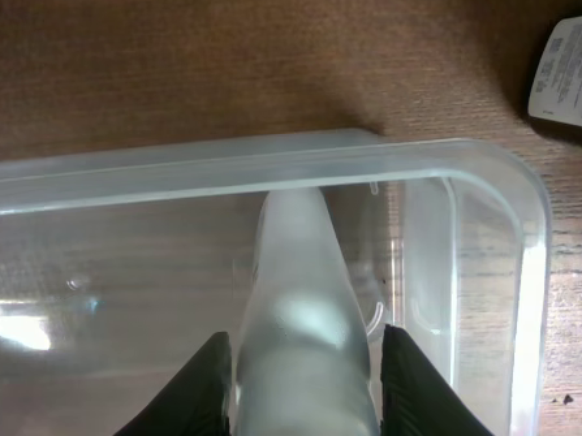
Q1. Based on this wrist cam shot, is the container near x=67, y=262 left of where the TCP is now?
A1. yes

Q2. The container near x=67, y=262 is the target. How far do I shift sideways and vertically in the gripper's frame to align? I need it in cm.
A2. 10.6 to the left, then 3.8 down

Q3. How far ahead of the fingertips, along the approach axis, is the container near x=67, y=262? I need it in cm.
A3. 9.5

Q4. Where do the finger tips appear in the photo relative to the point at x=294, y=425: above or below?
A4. above

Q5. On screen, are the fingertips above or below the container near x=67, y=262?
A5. below

